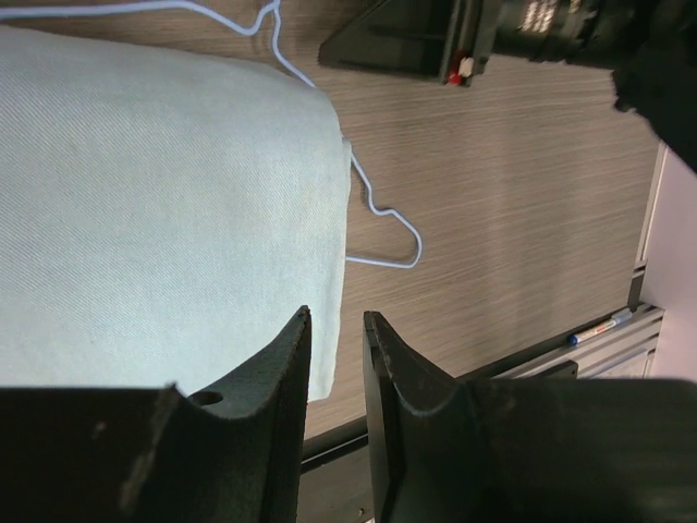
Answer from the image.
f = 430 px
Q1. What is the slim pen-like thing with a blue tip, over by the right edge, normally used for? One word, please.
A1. Writing

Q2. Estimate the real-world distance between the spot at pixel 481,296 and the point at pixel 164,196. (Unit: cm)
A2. 36

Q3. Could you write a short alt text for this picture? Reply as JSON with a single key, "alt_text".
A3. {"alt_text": "Pale blue fabric and a thin, bent light blue frame on a wood-grain table, with dark gripper jaws in the foreground."}

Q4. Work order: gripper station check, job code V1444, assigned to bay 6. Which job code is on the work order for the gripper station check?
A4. Job code V1444

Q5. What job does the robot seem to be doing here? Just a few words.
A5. Handling fabric on a hanger

